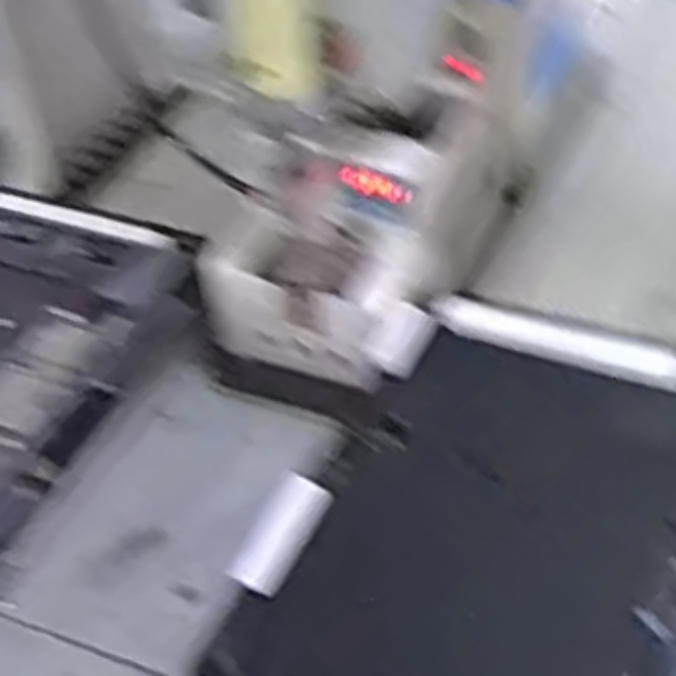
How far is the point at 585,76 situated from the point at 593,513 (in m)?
0.45

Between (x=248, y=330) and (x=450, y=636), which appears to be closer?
(x=450, y=636)

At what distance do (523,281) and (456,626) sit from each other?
0.31 m

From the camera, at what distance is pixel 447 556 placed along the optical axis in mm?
561

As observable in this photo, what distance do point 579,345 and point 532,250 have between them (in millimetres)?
188

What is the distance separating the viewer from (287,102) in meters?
0.59

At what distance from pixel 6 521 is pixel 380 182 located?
284mm

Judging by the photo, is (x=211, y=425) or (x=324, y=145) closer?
(x=324, y=145)

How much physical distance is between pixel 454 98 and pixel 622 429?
23.5 cm

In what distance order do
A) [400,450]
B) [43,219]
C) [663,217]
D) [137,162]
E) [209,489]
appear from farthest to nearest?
1. [137,162]
2. [663,217]
3. [43,219]
4. [209,489]
5. [400,450]

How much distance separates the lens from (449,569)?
558mm

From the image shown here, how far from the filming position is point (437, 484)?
1.912 feet

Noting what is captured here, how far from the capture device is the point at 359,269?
0.67 m

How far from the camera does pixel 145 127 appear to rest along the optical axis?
2.957ft

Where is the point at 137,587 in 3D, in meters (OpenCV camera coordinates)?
(-0.115, 0.143, 0.631)

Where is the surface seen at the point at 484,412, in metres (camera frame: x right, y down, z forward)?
(0.080, 0.040, 0.601)

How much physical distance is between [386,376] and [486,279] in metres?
0.17

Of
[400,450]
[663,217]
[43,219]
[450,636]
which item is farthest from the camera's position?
[663,217]

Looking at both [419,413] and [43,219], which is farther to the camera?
[43,219]

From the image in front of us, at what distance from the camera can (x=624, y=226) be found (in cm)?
83.4

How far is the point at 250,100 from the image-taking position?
58.7cm

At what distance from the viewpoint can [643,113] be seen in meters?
0.88

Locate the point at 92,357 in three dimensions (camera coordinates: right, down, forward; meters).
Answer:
(-0.145, 0.013, 0.667)
